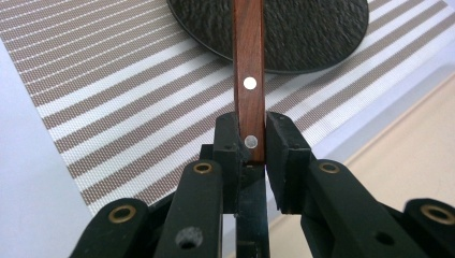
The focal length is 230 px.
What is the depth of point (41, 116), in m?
0.181
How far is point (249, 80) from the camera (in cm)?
9.7
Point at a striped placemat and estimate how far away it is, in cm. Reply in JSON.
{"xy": [128, 86], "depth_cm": 19.9}
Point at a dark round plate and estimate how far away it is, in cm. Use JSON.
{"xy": [314, 28], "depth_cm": 23.5}
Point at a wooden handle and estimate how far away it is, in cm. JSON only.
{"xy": [248, 124], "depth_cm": 9.6}
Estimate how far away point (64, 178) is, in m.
0.166
